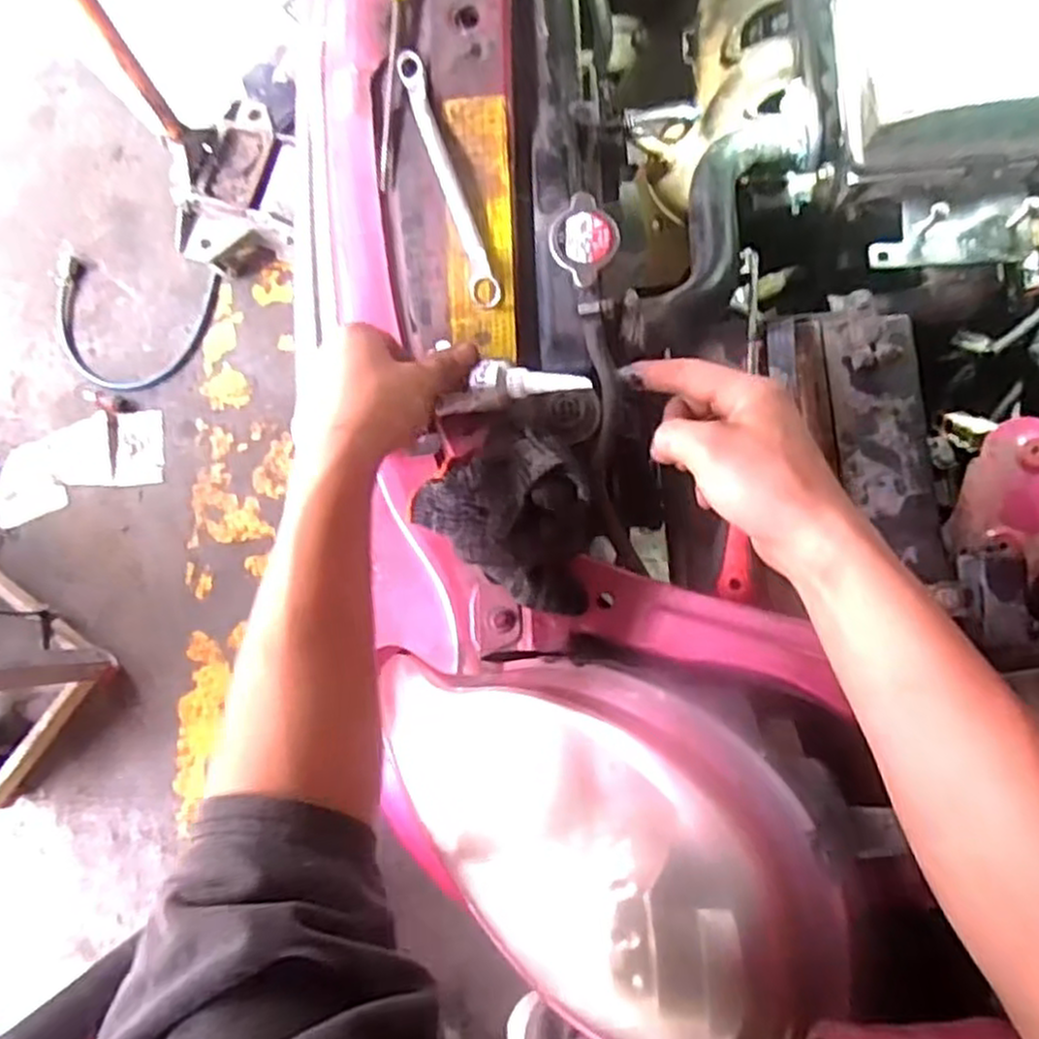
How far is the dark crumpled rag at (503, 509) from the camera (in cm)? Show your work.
Opposite edges: (422, 485), (585, 611)
Real span ≈ 12.7 cm
Span in pixels = √((585 - 422)² + (611 - 485)²) = 206 px
Focal length ≈ 770 px
Distance from the camera = focal length × real span / span in pixels = 770 × 12.7 / 206 = 47.5 cm
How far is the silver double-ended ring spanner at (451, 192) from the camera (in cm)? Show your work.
Opposite edges: (404, 49), (491, 310)
Real span ≈ 18.6 cm
Span in pixels = √((491 - 404)² + (310 - 49)²) = 275 px
Distance from the camera = focal length × real span / span in pixels = 770 × 18.6 / 275 = 52.1 cm
